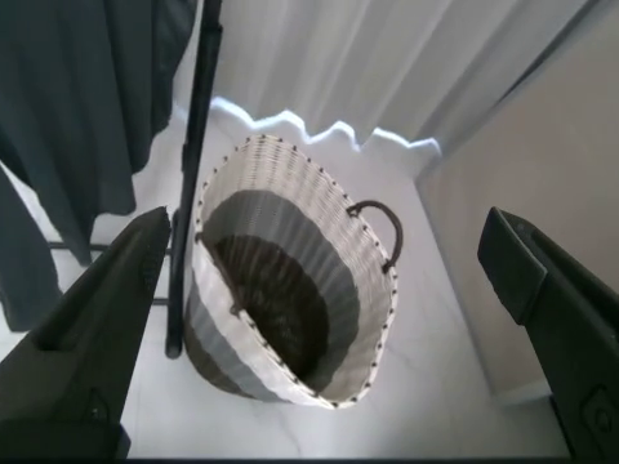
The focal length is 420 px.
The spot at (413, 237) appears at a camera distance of 4.8 feet.
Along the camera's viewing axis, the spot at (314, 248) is 3.2 feet out.
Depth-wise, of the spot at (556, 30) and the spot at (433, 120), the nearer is the spot at (556, 30).
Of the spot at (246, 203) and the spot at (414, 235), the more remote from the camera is the spot at (414, 235).
